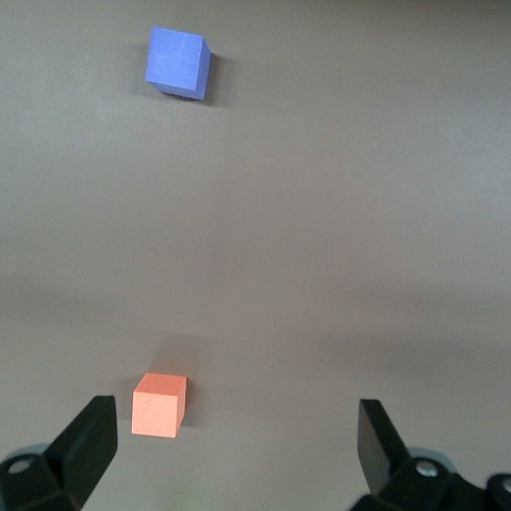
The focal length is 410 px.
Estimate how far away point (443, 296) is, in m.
0.582
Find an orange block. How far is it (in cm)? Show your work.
Position in the image: (160, 404)
Edges: (156, 435), (161, 374)
Size in the image = √((161 - 156)² + (435 - 374)²) = 61 px
True size ≈ 8.3 cm
Distance = focal length · true size / size in the image = 410 · 8.3 / 61 = 55.8 cm
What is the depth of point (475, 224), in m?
0.563
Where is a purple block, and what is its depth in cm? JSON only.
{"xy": [178, 61], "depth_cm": 47.2}
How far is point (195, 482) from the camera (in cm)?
64.1
